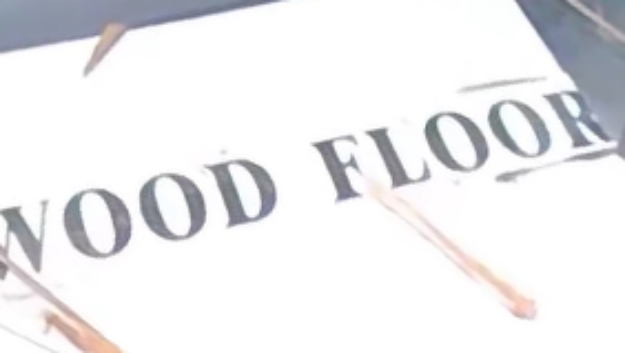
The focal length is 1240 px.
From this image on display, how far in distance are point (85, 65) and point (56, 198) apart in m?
0.154

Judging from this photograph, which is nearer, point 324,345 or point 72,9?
point 324,345

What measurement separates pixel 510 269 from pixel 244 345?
224 mm

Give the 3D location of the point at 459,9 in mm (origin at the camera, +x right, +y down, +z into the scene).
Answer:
(143, -162, 1216)

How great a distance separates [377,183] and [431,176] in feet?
0.155

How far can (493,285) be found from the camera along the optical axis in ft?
3.209

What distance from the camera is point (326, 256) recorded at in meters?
0.992

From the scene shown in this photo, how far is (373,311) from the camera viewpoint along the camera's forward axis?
0.948 m

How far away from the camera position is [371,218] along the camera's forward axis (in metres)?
1.019

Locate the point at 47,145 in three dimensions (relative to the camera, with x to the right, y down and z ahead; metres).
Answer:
(-0.221, -0.026, 1.034)

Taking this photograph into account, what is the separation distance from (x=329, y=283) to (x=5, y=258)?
0.254 metres

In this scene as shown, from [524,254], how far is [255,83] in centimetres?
28.4

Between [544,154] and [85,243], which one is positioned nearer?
[85,243]

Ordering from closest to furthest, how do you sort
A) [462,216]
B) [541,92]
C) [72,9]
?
[462,216] → [541,92] → [72,9]

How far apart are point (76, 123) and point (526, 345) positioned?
417mm

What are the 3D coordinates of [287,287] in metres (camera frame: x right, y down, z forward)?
(-0.020, 0.086, 0.967)

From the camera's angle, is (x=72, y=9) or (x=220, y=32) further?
(x=72, y=9)

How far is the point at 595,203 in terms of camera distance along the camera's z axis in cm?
103.9

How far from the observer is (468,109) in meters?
1.119

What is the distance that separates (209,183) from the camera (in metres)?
1.032

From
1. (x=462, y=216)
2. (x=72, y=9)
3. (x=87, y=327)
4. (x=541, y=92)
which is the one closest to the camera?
(x=87, y=327)

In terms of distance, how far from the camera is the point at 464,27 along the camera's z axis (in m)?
1.196

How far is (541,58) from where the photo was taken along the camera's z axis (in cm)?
118.4
